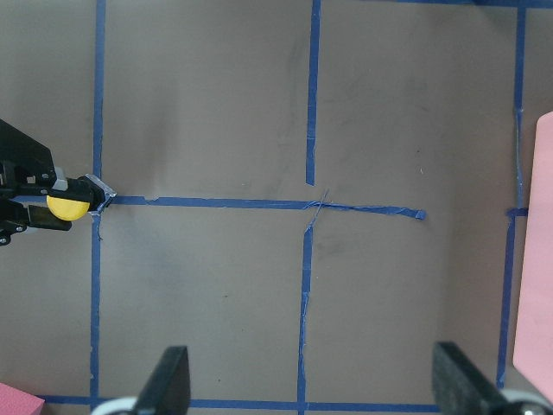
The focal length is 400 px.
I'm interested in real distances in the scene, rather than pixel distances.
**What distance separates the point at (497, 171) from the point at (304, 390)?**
about 33.4 centimeters

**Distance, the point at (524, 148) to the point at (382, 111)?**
about 16.9 centimeters

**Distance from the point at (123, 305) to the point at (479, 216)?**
about 42.0 centimeters

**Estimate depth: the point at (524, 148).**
about 45.6 centimeters

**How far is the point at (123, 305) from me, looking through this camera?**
about 45.9 centimeters

